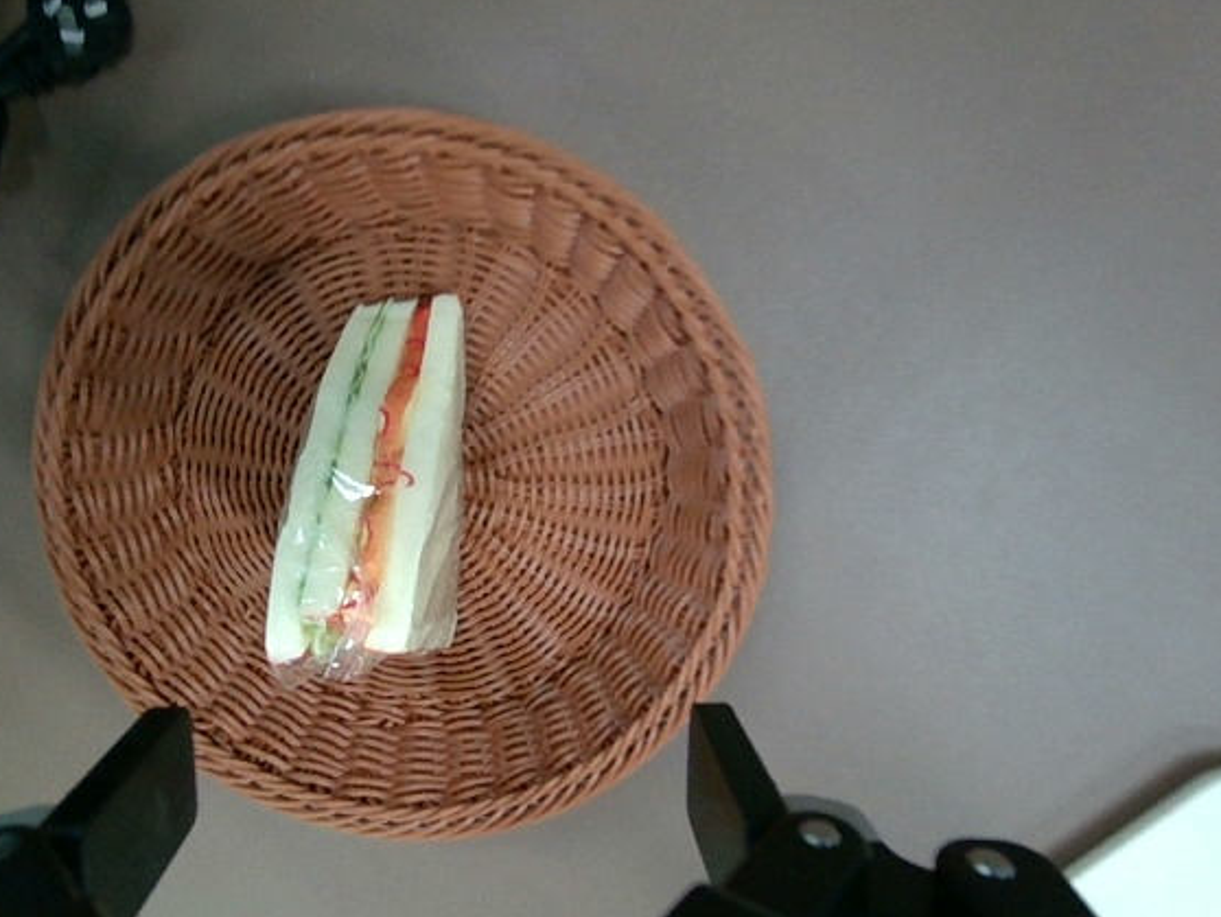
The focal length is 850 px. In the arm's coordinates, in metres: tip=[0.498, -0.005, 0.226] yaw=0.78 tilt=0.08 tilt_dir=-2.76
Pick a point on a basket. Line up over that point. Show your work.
Basket: pixel (655, 451)
Spot straight below the gripper: (556, 495)
Gap right in the image ≈ 0.043 m
Gap up in the image ≈ 0.018 m
Image right, in the arm's axes = (cos(yaw), sin(yaw)) = (cos(0.78), sin(0.78)) = (0.711, 0.703)
Image up, in the arm's axes = (-sin(yaw), cos(yaw)) = (-0.703, 0.711)
Move = gap right × image right + gap up × image up = 0.043 × (0.711, 0.703) + 0.018 × (-0.703, 0.711) = (0.018, 0.043) m
Goal = tip + move = (0.498, -0.005) + (0.018, 0.043) = (0.516, 0.038) m
Length of the move = √(0.018² + 0.043²) = 0.047 m
Lined up before the move (within 0.02 m)? 0.047 ≥ 0.02, so no
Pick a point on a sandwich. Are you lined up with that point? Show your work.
Sandwich: pixel (368, 486)
Spot straight below the gripper: (556, 495)
Gap right in the image ≈ -0.059 m
Gap up in the image ≈ 0.019 m
Image right, in the arm's axes = (cos(yaw), sin(yaw)) = (cos(0.78), sin(0.78)) = (0.711, 0.703)
Image up, in the arm's axes = (-sin(yaw), cos(yaw)) = (-0.703, 0.711)
Move = gap right × image right + gap up × image up = -0.059 × (0.711, 0.703) + 0.019 × (-0.703, 0.711) = (-0.055, -0.028) m
Goal = tip + move = (0.498, -0.005) + (-0.055, -0.028) = (0.443, -0.033) m
Length of the move = √((-0.055)² + (-0.028)²) = 0.062 m
Lined up (within 0.02 m)? 0.062 ≥ 0.02, so no
